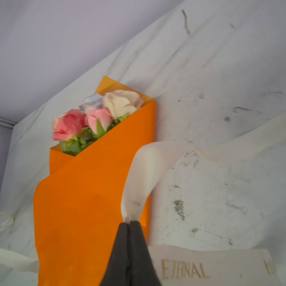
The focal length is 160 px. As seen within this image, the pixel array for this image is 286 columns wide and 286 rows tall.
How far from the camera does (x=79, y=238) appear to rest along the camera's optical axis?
28.0 cm

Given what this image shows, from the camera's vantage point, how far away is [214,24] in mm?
292

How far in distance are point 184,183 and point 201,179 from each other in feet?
0.085

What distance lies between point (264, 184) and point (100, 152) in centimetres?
25.1

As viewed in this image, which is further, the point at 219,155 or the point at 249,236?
the point at 219,155

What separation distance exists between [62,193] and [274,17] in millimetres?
449

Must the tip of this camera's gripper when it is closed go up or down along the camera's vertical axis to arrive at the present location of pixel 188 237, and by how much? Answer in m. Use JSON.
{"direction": "down", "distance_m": 0.077}

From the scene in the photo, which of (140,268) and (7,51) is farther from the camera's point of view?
(7,51)

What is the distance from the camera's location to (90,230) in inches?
10.85

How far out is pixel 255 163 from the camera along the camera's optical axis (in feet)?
0.717

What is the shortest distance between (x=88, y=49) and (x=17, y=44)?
18.8cm

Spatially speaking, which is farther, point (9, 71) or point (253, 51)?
point (9, 71)

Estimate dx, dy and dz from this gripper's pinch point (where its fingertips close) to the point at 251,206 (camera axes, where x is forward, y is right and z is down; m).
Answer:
(0.115, 0.140, 0.024)

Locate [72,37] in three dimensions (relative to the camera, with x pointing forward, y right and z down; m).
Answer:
(0.397, -0.186, -0.257)

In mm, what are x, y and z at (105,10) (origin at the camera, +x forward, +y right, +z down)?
(352, -87, -283)

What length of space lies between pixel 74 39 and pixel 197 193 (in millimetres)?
443

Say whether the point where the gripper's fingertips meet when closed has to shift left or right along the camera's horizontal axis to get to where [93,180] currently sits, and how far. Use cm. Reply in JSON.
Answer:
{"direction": "left", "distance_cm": 8.4}

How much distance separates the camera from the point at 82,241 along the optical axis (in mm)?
277

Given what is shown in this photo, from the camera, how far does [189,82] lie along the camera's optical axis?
0.291 metres

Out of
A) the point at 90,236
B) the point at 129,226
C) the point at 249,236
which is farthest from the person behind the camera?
the point at 90,236

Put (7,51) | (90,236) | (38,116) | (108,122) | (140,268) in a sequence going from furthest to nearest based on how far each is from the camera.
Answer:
(38,116) → (7,51) → (108,122) → (90,236) → (140,268)

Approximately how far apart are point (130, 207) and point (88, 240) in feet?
0.727

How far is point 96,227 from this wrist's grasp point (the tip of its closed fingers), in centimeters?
21.2

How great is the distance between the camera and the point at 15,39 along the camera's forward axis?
0.381 meters

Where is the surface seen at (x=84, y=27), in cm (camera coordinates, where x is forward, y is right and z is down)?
(38.0, -14.7, -26.8)

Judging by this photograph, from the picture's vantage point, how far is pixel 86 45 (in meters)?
0.417

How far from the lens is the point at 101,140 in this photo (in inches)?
12.15
